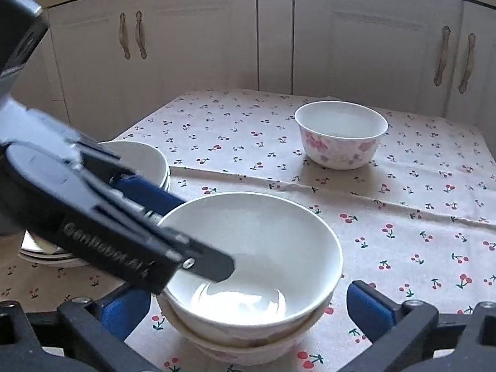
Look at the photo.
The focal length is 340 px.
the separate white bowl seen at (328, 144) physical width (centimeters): 8.9
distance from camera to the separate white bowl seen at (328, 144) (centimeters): 35.2
